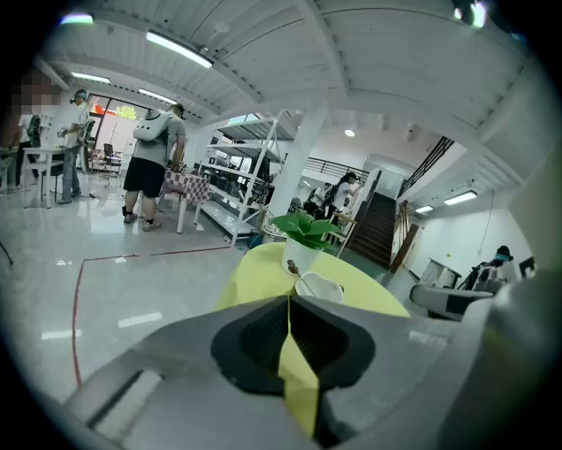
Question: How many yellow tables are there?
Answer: There is one yellow table.

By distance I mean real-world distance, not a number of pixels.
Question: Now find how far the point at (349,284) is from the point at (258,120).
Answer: 2.20 metres

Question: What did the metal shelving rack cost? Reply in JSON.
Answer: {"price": null, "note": "can't tell from the photo"}

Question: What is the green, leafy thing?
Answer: It is a plant in a white pot.

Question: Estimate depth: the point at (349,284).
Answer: 0.41 metres

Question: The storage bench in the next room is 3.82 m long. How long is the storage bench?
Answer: 3.82 m

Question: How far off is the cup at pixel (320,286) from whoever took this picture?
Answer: 0.24 metres

